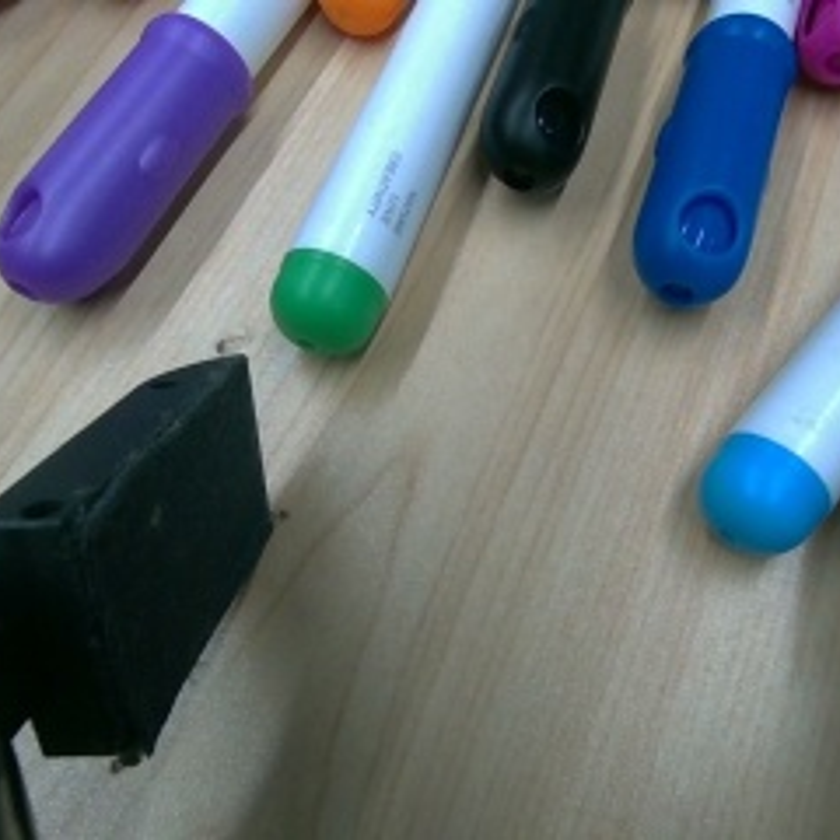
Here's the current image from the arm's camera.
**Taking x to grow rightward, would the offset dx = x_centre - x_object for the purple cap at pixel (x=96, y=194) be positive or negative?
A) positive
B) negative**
A)

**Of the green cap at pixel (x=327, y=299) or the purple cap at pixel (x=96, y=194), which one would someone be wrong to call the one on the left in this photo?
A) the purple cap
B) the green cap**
B)

